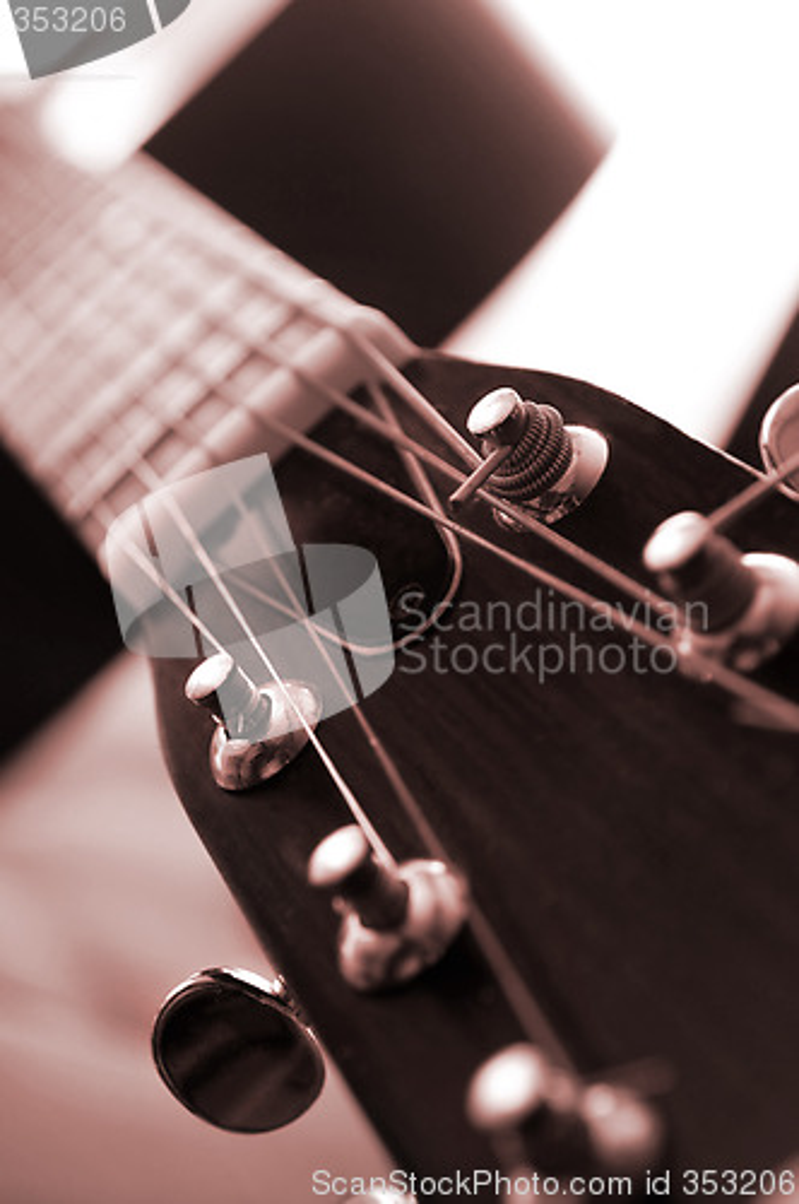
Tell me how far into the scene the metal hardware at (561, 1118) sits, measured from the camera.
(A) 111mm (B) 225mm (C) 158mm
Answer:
B
